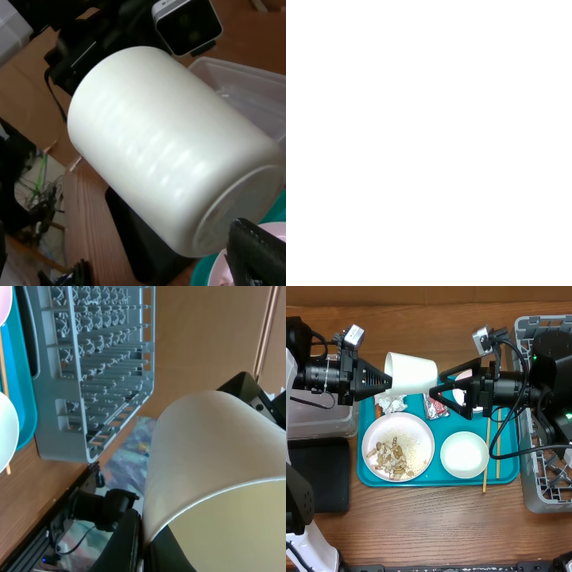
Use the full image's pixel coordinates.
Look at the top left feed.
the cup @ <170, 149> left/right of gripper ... right
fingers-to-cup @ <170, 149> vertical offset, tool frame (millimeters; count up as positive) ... 22
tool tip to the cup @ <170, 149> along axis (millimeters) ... 19
